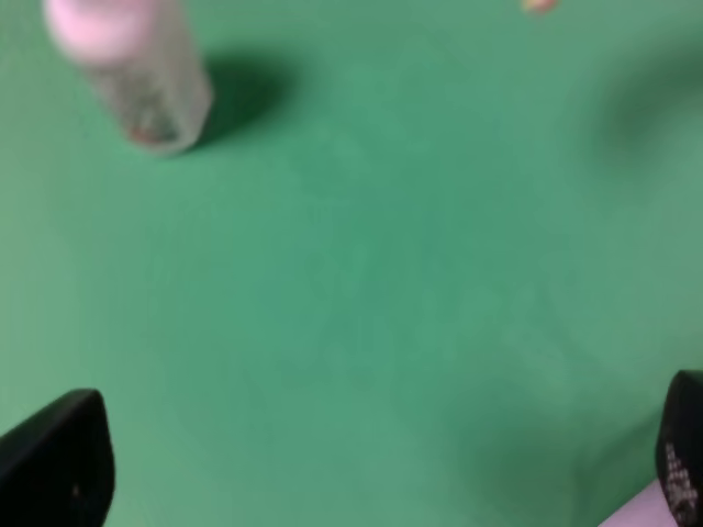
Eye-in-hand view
Determine whether the point at <411, 254> is located at a distance greater than 0.3 m from the camera. Yes or no?
yes
How far does the point at <252, 24> lie from the point of view of this shot (meters)?
about 0.412 m
I need to know if the point at <105, 208> is closer than 0.6 m to the camera. Yes or no?
yes
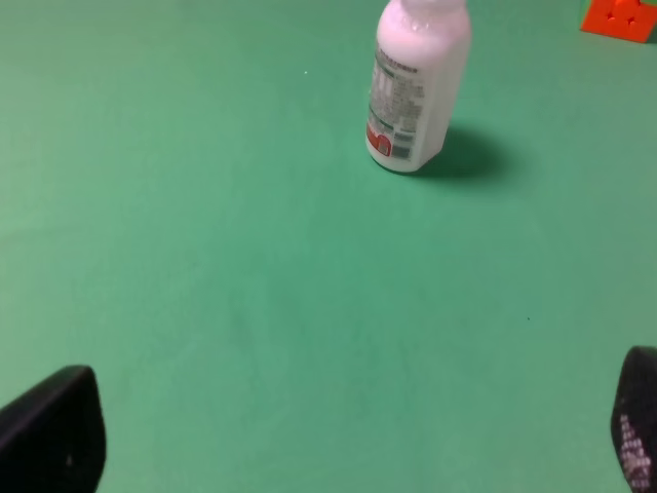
Determine whether the point at <456, 444> is located at a distance greater than 0.5 m from the camera. Yes or no?
no
How far does the point at <398, 101> lie from the point of view of this shot (meters)?
about 0.387 m
I need to know if the point at <225, 24> is closer than 0.2 m to the camera. Yes or no?
no
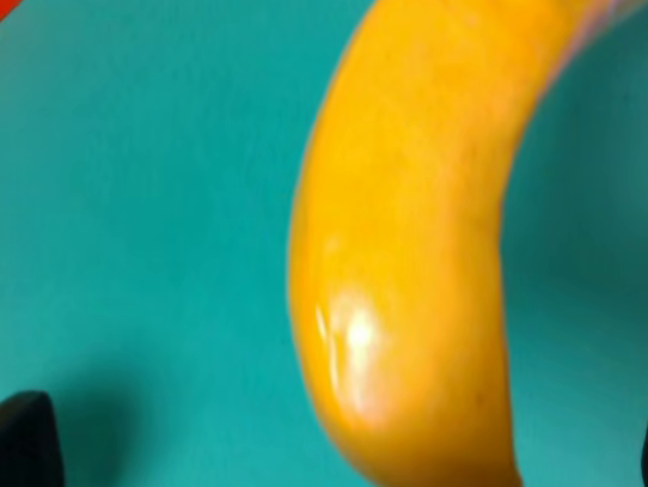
Determine whether the point at <5, 254> is located at a distance greater than 0.4 m from the camera. Yes or no?
no
How far does the point at <150, 147> lie from the point of view of this shot (meters)?
about 0.329 m
I need to know if the point at <411, 214> is closer than 0.2 m to the camera. Yes or no?
yes
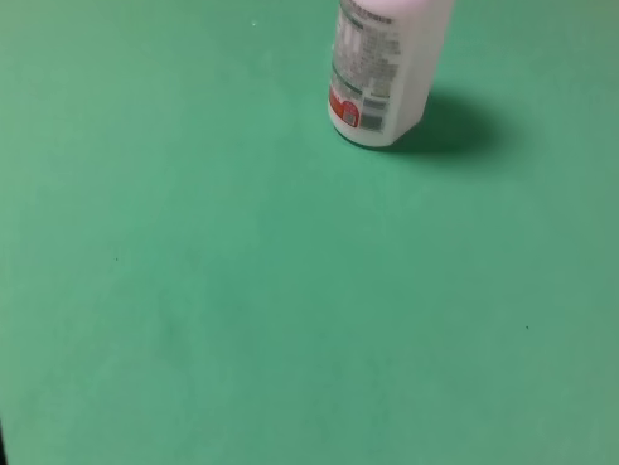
Determine whether the point at <516, 413> is located at a distance greater than 0.6 m from the camera. Yes or no?
no
How far does the point at <286, 188> lie from the point of view of this shot (meters)?
about 0.425 m
I need to know if the point at <217, 282> is closer than 0.2 m to the camera. Yes or no?
no
